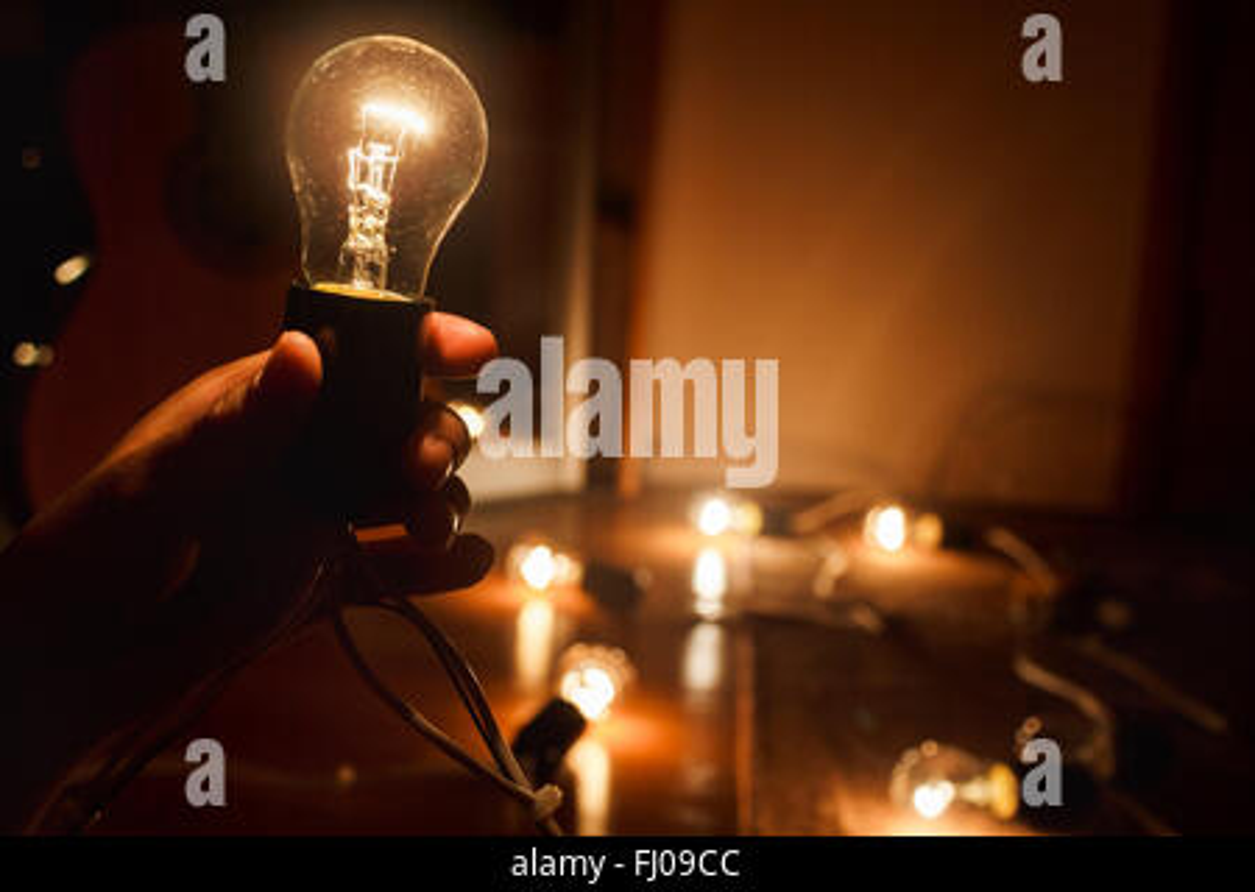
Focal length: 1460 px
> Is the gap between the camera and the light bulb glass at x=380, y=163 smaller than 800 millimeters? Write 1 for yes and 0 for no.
1
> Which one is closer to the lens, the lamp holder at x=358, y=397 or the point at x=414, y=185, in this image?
lamp holder at x=358, y=397
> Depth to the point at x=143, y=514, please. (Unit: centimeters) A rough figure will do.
40
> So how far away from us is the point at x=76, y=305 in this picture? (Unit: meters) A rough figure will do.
0.70
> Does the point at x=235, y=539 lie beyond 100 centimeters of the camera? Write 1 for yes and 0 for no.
0
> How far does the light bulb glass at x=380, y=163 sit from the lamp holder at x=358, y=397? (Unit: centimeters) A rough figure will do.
11
